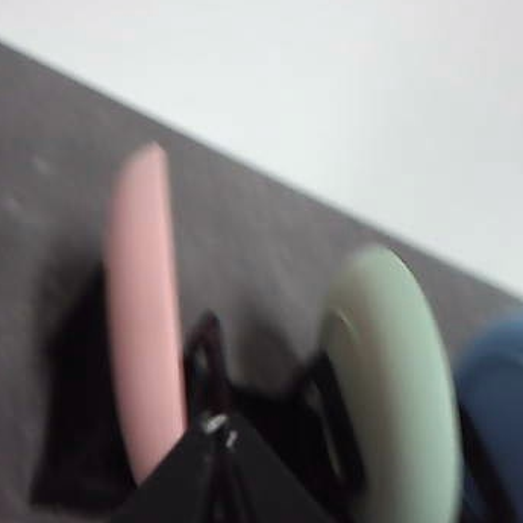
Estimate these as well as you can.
How far forward must the end effector still travel before its fingertips draw level with the pink plate at (144, 310)? No need to be exact. Answer: 15 centimetres
How far is the green plate at (396, 400) in front of your fingers, counting only the gripper's forward direction? No need to be exact. Answer: 20 centimetres
Relative to where the hand is now, is the pink plate at (144, 310) left or right? Answer: Left
In which lateral direction, left or right, does the green plate at (396, 400) sit relative to the gripper? Answer: Right
